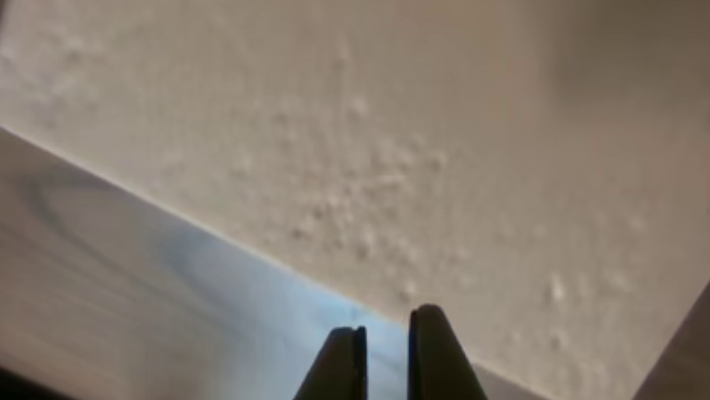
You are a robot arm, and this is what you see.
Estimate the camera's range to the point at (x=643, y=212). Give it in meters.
0.158

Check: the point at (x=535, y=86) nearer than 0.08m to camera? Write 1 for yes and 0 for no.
0

